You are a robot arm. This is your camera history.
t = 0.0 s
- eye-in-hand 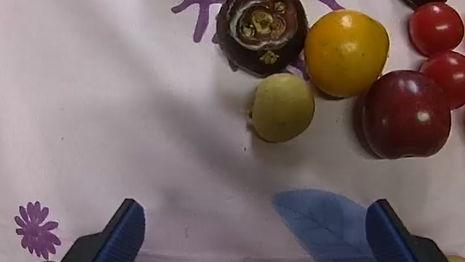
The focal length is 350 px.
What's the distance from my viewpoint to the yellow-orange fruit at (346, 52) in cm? Around 13.7 cm.
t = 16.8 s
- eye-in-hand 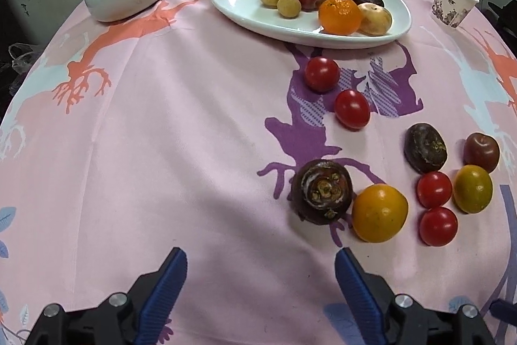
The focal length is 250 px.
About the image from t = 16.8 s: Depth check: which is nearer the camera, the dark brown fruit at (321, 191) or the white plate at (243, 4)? The dark brown fruit.
